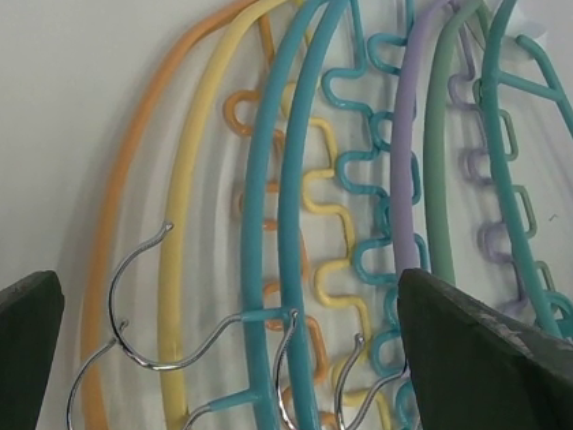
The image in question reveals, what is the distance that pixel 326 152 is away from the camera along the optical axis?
12.42 inches

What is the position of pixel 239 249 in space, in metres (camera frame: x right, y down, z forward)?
(-0.023, 0.016, 0.279)

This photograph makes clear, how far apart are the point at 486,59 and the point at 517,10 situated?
0.055 m

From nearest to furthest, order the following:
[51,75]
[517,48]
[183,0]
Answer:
1. [51,75]
2. [183,0]
3. [517,48]

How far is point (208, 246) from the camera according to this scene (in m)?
0.271

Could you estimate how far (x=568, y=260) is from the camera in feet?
1.306

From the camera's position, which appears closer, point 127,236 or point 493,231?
point 127,236

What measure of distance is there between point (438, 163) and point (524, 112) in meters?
0.129

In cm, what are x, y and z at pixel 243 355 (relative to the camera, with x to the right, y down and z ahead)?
(-2.0, 6.4, 26.8)

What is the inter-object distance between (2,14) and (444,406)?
23.4 cm

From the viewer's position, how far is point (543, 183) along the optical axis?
402 millimetres

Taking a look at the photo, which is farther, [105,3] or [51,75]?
[105,3]

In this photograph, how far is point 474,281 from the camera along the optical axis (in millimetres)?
351

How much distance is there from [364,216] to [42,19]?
0.609 feet

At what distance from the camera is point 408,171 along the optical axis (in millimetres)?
311

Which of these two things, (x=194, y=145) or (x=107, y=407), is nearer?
(x=107, y=407)

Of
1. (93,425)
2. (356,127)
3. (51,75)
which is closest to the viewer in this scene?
(93,425)

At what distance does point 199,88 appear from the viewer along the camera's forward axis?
27.1 centimetres

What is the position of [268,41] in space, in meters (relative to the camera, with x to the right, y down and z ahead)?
(-0.010, -0.090, 0.307)

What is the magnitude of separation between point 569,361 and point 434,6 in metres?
0.318

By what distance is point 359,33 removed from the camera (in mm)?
338

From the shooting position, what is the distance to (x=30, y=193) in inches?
9.29

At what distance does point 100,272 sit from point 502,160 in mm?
237
